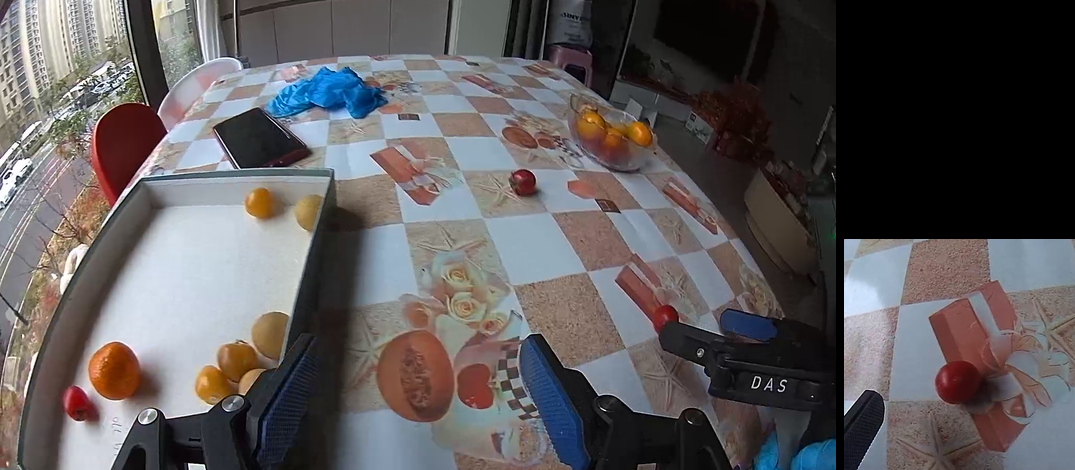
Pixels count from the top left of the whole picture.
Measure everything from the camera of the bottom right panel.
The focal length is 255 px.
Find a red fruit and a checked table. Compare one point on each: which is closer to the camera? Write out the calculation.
Red fruit: pixel (957, 381), depth ≈ 12.0 cm
Checked table: pixel (1036, 252), depth ≈ 17.8 cm
Comparison: 12.0 < 17.8
Answer: red fruit
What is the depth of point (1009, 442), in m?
0.117
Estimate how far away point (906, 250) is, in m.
0.202
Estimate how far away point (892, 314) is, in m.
0.168
